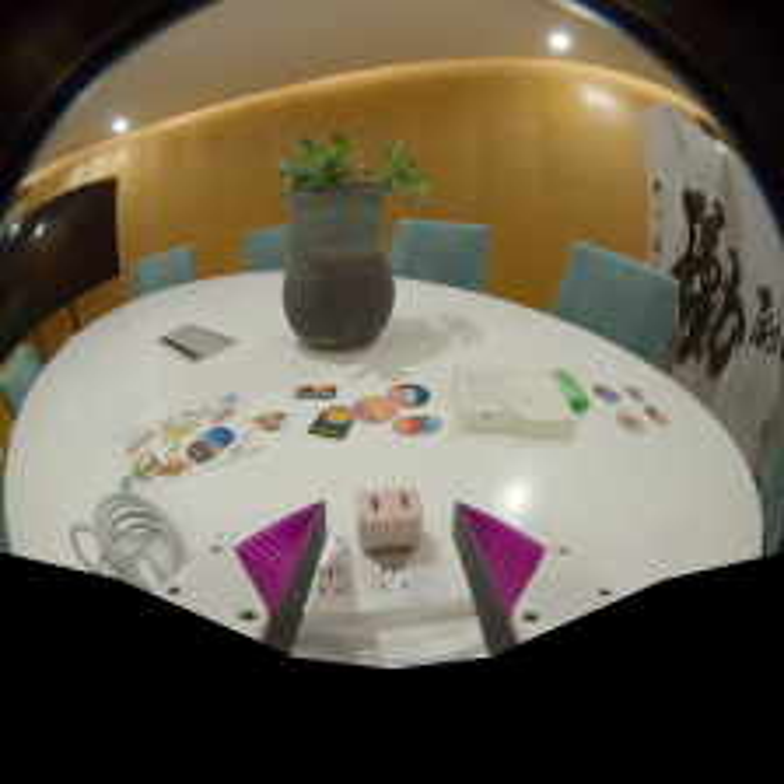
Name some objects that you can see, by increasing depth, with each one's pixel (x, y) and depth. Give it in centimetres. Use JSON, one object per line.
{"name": "white power strip", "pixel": [215, 582], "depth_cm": 7.2}
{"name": "green plant", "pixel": [313, 169], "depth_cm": 32.8}
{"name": "sticker sheet", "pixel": [215, 432], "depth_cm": 34.0}
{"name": "colorful round sticker", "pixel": [407, 425], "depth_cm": 36.2}
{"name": "colorful round sticker", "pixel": [624, 418], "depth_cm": 36.2}
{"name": "colorful round sticker", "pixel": [376, 407], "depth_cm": 39.3}
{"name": "colorful round sticker", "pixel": [404, 397], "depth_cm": 41.3}
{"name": "gray ceramic vase", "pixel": [337, 274], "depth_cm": 43.2}
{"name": "gray notebook", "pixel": [194, 344], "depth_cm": 57.8}
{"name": "teal chair", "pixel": [603, 292], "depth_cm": 86.8}
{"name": "teal chair", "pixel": [152, 274], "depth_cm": 128.4}
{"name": "teal chair", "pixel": [421, 250], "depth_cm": 134.0}
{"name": "teal chair", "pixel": [264, 246], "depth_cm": 143.2}

